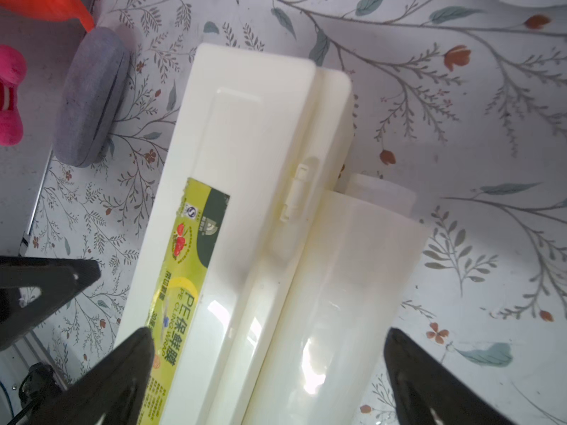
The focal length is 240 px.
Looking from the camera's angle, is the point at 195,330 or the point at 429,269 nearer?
the point at 195,330

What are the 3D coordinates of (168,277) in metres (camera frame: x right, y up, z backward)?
(-0.068, -0.036, -0.137)

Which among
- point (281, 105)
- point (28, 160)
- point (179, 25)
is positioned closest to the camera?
point (281, 105)

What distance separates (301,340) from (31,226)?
476mm

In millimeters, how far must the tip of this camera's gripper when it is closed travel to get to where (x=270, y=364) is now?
65

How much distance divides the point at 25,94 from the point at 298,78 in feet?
1.412

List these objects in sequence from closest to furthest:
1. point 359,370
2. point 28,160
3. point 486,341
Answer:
point 359,370 < point 486,341 < point 28,160

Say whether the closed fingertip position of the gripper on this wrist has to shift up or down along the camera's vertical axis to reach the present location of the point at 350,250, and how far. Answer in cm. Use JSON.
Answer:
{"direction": "up", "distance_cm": 3.0}

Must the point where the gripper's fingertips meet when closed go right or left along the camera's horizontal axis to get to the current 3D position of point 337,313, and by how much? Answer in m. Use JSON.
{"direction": "right", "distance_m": 0.035}

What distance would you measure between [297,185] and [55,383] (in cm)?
44.9

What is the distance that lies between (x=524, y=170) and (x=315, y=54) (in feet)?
0.540

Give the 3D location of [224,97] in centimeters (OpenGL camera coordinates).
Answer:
(-3.3, 5.9, -12.8)

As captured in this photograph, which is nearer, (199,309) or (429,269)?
(199,309)

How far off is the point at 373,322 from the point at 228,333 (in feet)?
0.260

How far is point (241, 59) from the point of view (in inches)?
4.92

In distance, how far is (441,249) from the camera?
0.559 ft

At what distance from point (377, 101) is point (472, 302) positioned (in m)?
0.145

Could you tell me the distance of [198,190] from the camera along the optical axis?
0.131 m

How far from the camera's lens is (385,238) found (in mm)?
128

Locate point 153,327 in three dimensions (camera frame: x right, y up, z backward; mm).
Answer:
(-79, -65, -140)

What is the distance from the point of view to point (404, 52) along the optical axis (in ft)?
0.590

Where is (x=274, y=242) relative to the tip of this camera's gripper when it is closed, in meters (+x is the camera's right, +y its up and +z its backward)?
(0.000, 0.034, -0.030)

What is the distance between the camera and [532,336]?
0.154 metres

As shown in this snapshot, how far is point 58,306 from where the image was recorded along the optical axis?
11.8 centimetres

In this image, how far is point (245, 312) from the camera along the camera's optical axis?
0.431ft

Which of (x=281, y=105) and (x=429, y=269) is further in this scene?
(x=429, y=269)

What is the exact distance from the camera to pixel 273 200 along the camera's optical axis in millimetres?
118
